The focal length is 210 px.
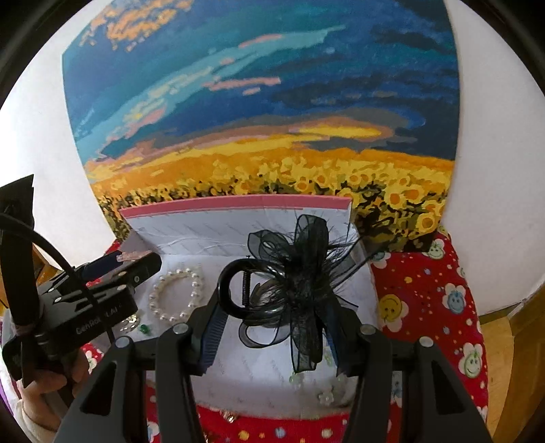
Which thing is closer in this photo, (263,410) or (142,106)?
(263,410)

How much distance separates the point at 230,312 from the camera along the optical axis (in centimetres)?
10.5

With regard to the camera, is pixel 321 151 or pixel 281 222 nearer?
pixel 321 151

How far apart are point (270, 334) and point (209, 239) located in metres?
0.133

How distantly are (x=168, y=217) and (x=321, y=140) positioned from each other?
0.184 meters

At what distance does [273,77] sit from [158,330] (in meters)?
0.273

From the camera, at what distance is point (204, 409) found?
13.0 centimetres

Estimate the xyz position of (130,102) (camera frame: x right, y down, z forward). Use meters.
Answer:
(-0.160, -0.150, 0.156)

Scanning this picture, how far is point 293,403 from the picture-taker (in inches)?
5.05

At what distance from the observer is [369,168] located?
171 mm

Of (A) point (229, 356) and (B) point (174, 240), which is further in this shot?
(B) point (174, 240)

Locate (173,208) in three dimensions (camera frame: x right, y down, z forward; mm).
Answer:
(-109, -31, 208)

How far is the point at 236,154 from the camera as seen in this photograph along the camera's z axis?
0.186 metres

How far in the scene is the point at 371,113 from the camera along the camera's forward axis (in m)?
0.139

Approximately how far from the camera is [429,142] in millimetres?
138

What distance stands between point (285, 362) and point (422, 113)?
24.9 cm

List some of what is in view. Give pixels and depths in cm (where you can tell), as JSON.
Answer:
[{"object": "bracelet", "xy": [177, 294]}, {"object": "box", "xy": [218, 224], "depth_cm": 22.1}]

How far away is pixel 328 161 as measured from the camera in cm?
17.5
